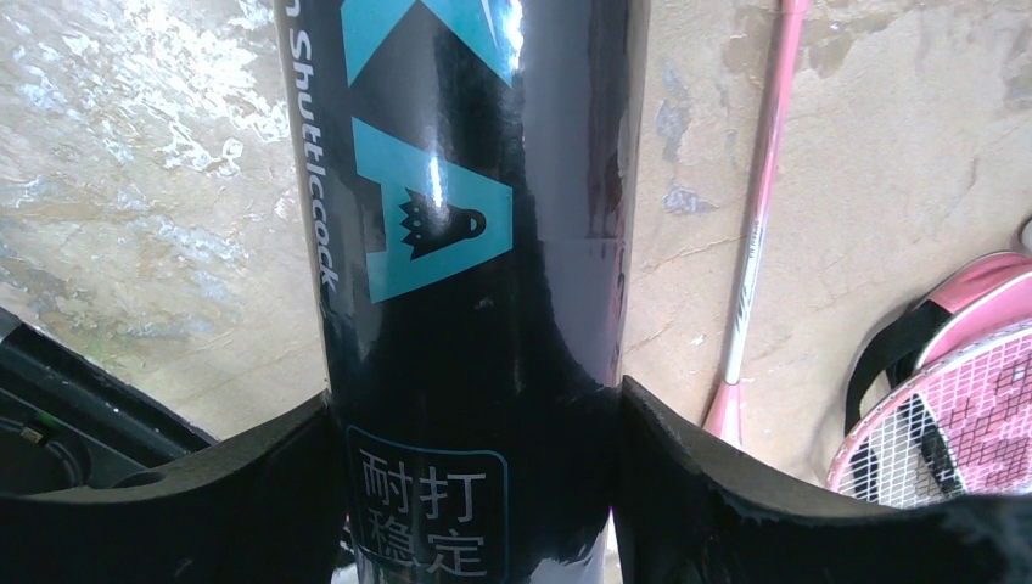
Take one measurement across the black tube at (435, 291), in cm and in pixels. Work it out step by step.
Real size ≈ 6.1 cm
Edge pixels: (319, 291), (624, 291)
Apparent size = 624 − 319 = 305 px
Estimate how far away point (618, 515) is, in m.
0.138
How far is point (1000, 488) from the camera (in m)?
0.392
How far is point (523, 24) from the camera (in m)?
0.077
